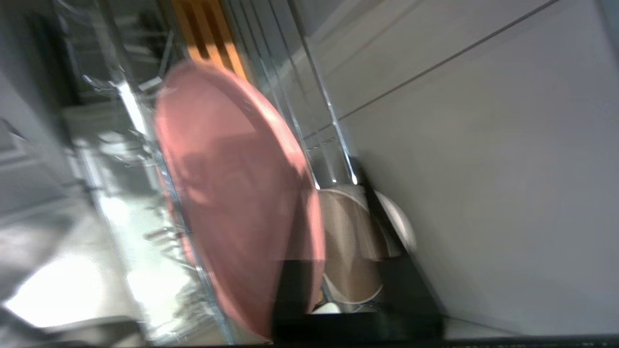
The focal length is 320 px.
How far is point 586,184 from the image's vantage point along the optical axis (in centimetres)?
26.8

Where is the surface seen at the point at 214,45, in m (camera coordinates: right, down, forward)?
(-0.084, -0.119, 0.280)

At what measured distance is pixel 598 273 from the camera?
27.6 cm

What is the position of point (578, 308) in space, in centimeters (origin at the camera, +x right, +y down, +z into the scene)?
(25.6, 12.3, 29.6)

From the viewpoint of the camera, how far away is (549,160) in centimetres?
28.5

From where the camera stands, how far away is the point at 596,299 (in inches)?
11.10

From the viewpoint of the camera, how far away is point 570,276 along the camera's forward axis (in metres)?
0.29

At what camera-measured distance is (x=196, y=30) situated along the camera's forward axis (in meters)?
0.28

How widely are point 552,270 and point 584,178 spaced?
100 mm

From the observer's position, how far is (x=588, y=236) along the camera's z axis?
275mm

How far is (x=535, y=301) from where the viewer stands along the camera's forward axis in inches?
12.88

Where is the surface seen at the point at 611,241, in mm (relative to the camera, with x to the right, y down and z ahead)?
(255, 53, 263)

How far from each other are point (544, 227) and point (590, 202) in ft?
0.15

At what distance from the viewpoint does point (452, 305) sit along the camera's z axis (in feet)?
1.37

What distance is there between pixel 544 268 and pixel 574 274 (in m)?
0.02
